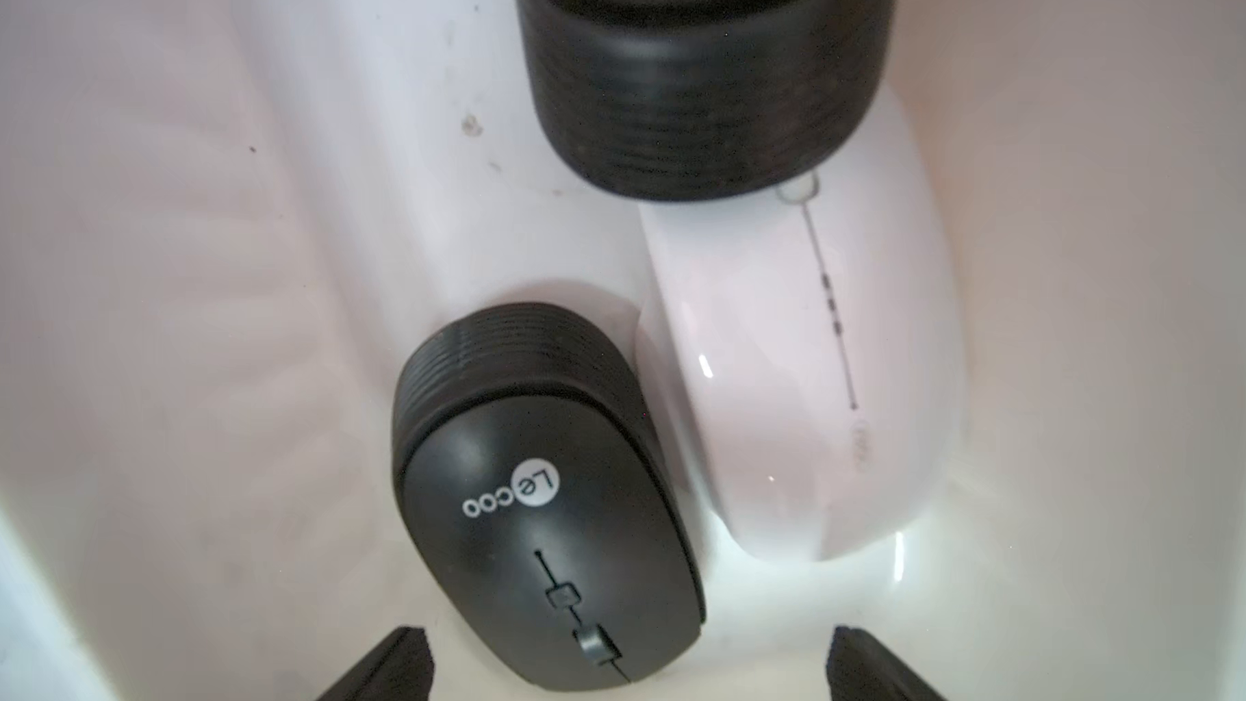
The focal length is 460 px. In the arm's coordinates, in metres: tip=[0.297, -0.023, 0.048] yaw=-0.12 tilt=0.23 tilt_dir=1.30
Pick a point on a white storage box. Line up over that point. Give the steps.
White storage box: pixel (109, 348)
Spot straight below the gripper: (625, 614)
Gap right in the image ≈ -0.080 m
Gap up in the image ≈ 0.062 m
Image right, in the arm's axes = (cos(yaw), sin(yaw)) = (cos(-0.12), sin(-0.12)) = (0.993, -0.120)
Image up, in the arm's axes = (-sin(yaw), cos(yaw)) = (0.120, 0.993)
Move = gap right × image right + gap up × image up = -0.080 × (0.993, -0.120) + 0.062 × (0.120, 0.993) = (-0.072, 0.071) m
Target = tip + move = (0.297, -0.023) + (-0.072, 0.071) = (0.225, 0.048) m
Distance to move = √((-0.072)² + 0.071²) = 0.101 m
Lined up already (within 0.02 m)? 0.101 ≥ 0.02, so no
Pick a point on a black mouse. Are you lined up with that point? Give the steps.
Black mouse: pixel (542, 533)
Spot straight below the gripper: (625, 614)
Gap right in the image ≈ -0.018 m
Gap up in the image ≈ 0.023 m
Image right, in the arm's axes = (cos(yaw), sin(yaw)) = (cos(-0.12), sin(-0.12)) = (0.993, -0.120)
Image up, in the arm's axes = (-sin(yaw), cos(yaw)) = (0.120, 0.993)
Move = gap right × image right + gap up × image up = -0.018 × (0.993, -0.120) + 0.023 × (0.120, 0.993) = (-0.015, 0.025) m
Target = tip + move = (0.297, -0.023) + (-0.015, 0.025) = (0.282, 0.002) m
Distance to move = √((-0.015)² + 0.025²) = 0.029 m
Lined up (within 0.02 m)? 0.029 ≥ 0.02, so no
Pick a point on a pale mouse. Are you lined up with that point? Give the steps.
Pale mouse: pixel (806, 389)
Spot straight below the gripper: (625, 614)
Gap right in the image ≈ 0.034 m
Gap up in the image ≈ 0.051 m
Image right, in the arm's axes = (cos(yaw), sin(yaw)) = (cos(-0.12), sin(-0.12)) = (0.993, -0.120)
Image up, in the arm's axes = (-sin(yaw), cos(yaw)) = (0.120, 0.993)
Move = gap right × image right + gap up × image up = 0.034 × (0.993, -0.120) + 0.051 × (0.120, 0.993) = (0.040, 0.047) m
Target = tip + move = (0.297, -0.023) + (0.040, 0.047) = (0.337, 0.024) m
Distance to move = √(0.040² + 0.047²) = 0.062 m
Lined up (within 0.02 m)? 0.062 ≥ 0.02, so no
